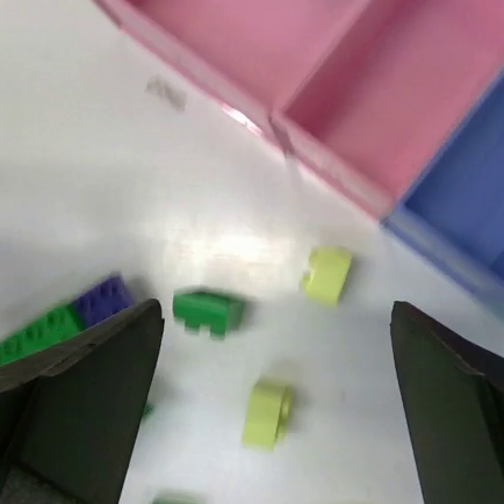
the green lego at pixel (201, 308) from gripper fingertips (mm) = 111
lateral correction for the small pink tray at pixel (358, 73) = right
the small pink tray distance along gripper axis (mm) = 190
